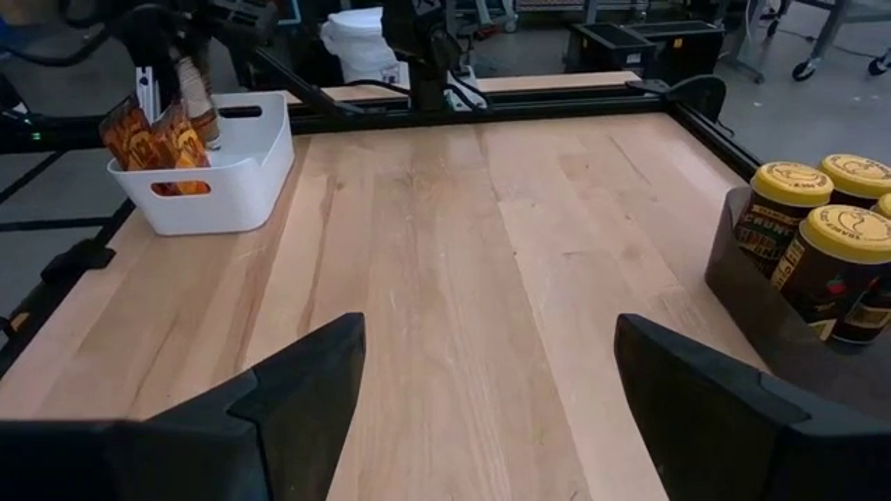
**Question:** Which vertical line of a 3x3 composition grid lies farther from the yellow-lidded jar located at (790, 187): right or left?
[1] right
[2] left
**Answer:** [2] left

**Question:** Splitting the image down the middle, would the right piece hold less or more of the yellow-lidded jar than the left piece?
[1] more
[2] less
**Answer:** [1] more

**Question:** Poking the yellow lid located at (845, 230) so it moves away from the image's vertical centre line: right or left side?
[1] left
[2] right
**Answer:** [1] left

